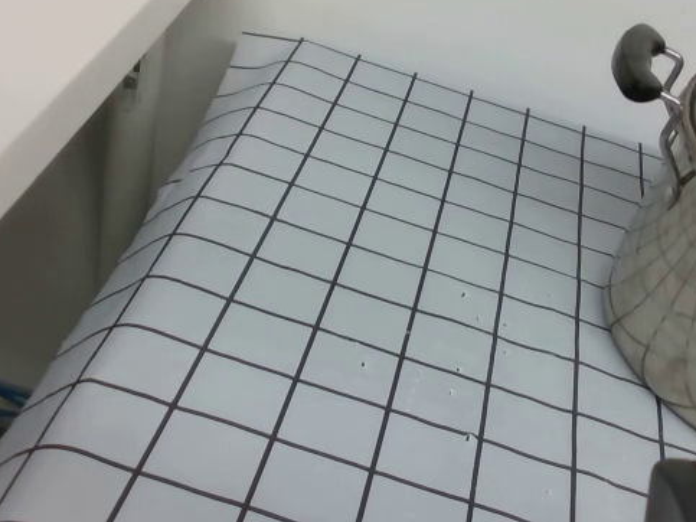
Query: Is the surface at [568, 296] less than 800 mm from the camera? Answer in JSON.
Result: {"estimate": true}
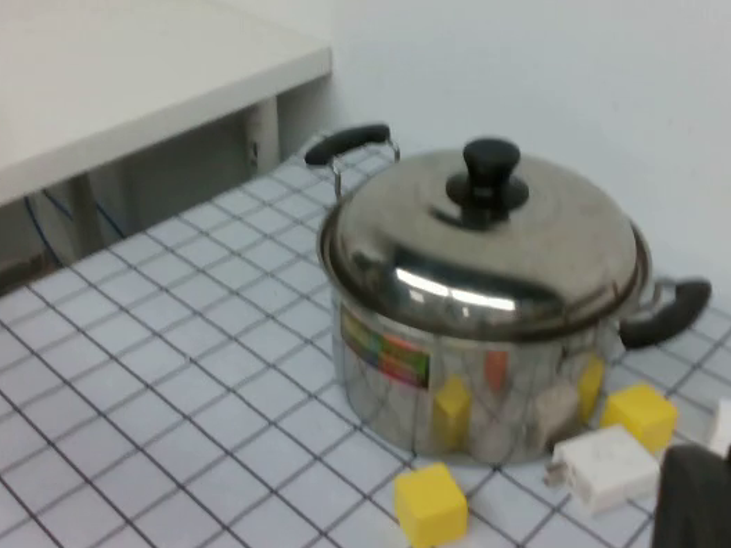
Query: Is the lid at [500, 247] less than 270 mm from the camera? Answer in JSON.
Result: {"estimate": false}
